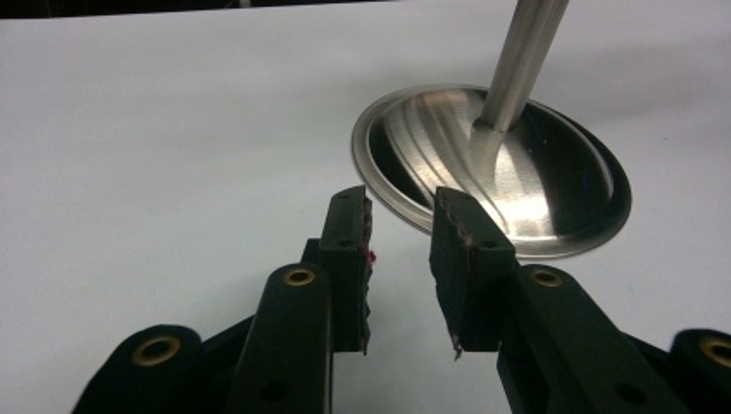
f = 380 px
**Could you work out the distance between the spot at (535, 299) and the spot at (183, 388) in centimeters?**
That's roughly 5.8 cm.

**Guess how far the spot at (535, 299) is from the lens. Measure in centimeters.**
About 6.6 cm.

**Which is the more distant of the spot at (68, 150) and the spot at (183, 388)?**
The spot at (68, 150) is further away.

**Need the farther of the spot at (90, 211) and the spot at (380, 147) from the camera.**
That would be the spot at (380, 147).

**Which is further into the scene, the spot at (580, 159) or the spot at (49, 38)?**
The spot at (49, 38), I'd say.

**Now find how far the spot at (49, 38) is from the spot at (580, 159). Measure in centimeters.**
Close to 35.9 cm.

